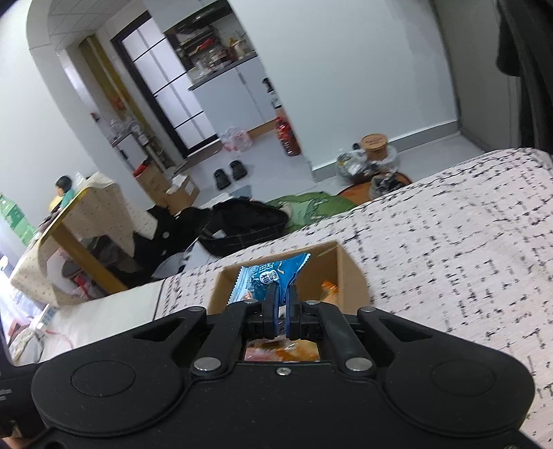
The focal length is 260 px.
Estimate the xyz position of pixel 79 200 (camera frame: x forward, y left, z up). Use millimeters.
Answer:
(618, 645, 87)

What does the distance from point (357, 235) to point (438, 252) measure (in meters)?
0.13

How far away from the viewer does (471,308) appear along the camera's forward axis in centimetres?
22.1

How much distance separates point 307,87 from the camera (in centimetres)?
113.7

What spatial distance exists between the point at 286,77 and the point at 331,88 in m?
0.23

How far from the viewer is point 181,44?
2136 mm

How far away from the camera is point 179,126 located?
9.402ft

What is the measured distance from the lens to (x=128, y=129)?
8.062 ft

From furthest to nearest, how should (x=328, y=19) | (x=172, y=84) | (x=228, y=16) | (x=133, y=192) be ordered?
(x=172, y=84) > (x=228, y=16) > (x=133, y=192) > (x=328, y=19)

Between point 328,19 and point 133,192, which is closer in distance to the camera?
point 328,19

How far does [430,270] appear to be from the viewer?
282 millimetres

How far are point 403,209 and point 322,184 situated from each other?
1036mm

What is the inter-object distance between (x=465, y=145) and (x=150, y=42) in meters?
3.23

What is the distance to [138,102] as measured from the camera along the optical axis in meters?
2.55

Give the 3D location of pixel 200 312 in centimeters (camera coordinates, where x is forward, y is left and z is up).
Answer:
(8.8, 3.1, -3.1)

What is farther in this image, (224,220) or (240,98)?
(240,98)

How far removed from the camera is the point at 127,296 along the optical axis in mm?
552

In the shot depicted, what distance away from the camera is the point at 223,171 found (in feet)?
6.30

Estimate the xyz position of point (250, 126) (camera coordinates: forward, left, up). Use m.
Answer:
(2.434, 0.344, 1.015)

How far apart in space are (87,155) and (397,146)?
186.0cm

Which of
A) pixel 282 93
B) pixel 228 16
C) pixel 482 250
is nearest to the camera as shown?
pixel 482 250

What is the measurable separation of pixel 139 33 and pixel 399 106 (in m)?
2.96

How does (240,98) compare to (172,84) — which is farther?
(172,84)
